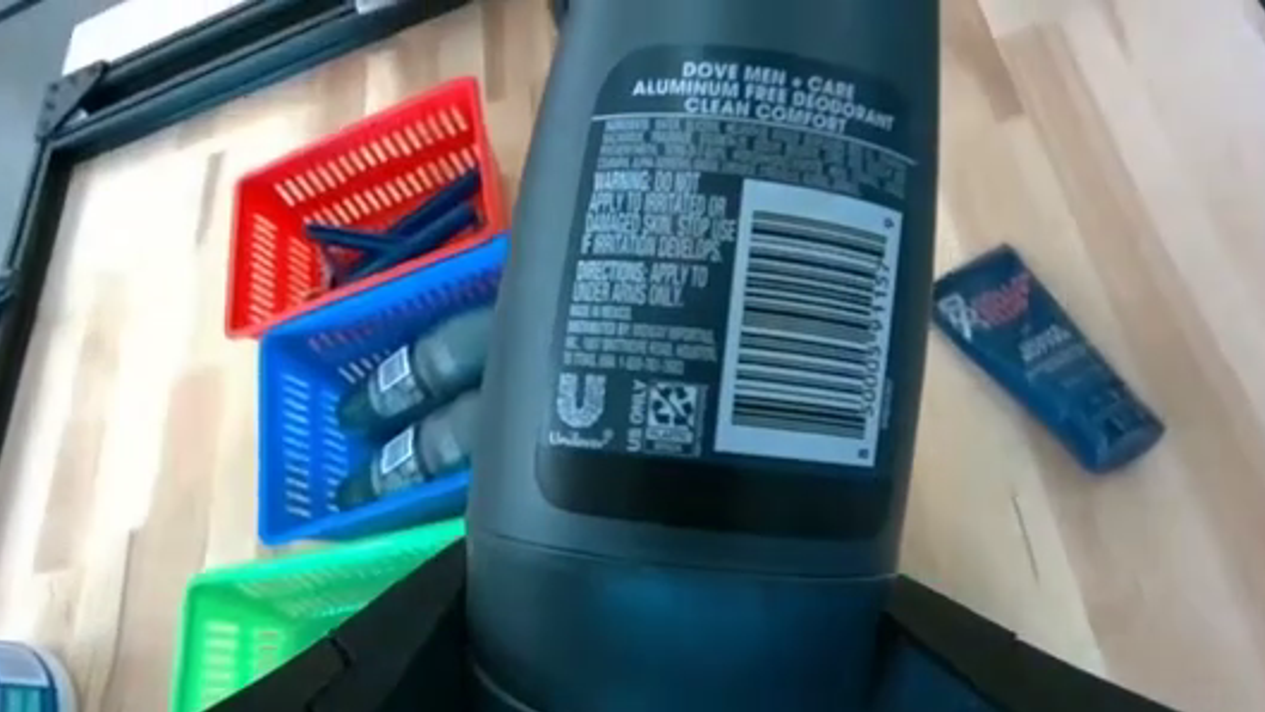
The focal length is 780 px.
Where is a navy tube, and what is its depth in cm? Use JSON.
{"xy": [1048, 359], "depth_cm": 29.3}
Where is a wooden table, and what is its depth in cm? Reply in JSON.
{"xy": [1239, 216], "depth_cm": 31.7}
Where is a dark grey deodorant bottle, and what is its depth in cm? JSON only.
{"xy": [725, 359], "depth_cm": 7.1}
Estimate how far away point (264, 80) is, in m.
0.623
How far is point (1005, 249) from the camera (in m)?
0.324
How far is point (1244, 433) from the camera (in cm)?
28.5
